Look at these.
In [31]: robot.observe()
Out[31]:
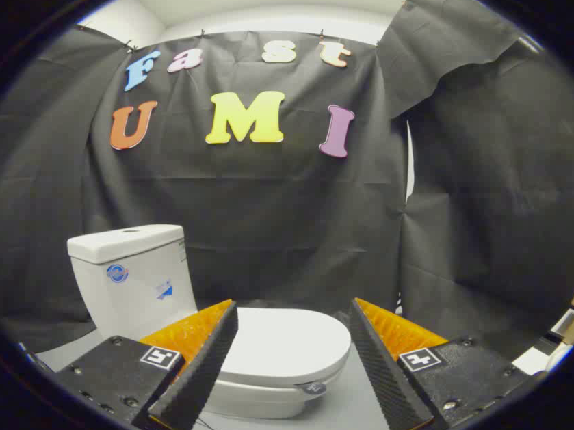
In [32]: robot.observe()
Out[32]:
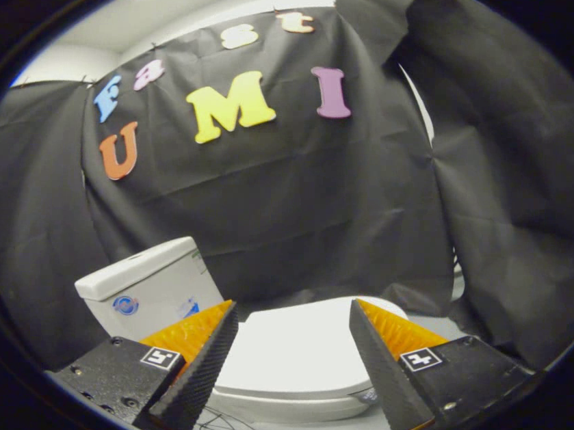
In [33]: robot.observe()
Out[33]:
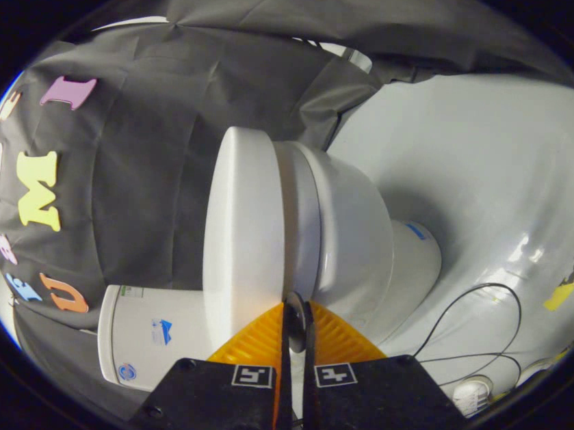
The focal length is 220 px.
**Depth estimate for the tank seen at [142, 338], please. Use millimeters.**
That's 339 millimeters.

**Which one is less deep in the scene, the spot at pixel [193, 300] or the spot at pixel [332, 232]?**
The spot at pixel [332, 232], by the look of it.

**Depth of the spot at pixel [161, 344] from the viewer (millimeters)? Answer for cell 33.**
The depth is 344 millimeters.

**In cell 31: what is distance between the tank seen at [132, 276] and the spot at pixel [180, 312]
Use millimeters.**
Approximately 210 millimeters.

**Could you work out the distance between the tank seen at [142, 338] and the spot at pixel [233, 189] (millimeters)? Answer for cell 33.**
roughly 494 millimeters

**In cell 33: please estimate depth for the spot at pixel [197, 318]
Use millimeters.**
Somewhere near 436 millimeters.

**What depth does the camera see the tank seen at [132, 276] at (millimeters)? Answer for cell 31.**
It's about 396 millimeters away.

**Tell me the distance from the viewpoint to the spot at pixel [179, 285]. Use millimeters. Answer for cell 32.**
Roughly 473 millimeters from the viewpoint.

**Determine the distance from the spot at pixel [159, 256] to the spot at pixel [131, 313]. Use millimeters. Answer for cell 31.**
Roughly 204 millimeters.

